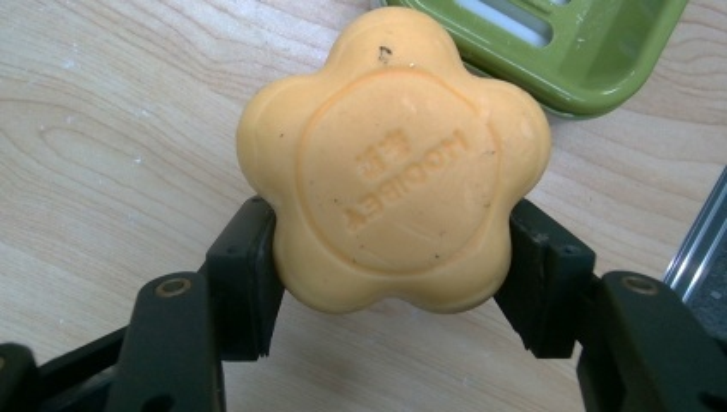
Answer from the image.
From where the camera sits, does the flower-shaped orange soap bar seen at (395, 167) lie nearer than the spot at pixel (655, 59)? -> Yes
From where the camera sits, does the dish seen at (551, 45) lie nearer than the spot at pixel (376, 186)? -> No
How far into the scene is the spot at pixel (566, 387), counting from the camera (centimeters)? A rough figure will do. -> About 16 centimeters
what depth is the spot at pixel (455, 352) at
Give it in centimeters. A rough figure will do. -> About 16 centimeters
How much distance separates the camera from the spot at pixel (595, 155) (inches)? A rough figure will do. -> About 6 inches
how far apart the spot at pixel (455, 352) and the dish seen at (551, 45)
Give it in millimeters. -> About 129 millimeters
